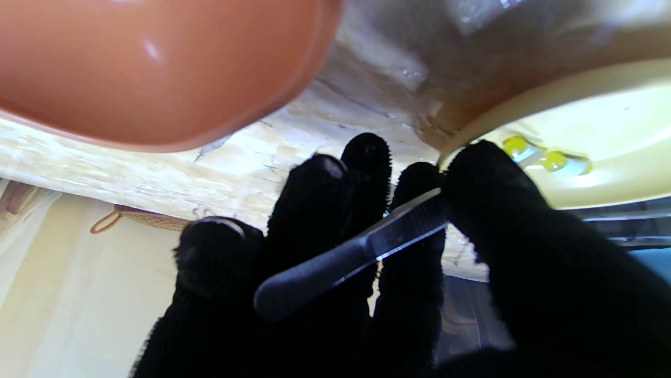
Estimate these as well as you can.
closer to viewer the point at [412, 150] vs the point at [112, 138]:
the point at [112, 138]
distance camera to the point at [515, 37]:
78 mm
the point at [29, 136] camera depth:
180 mm
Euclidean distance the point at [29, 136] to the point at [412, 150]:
236 mm
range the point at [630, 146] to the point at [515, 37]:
79 mm
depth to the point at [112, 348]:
307 mm
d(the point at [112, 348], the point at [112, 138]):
340 mm
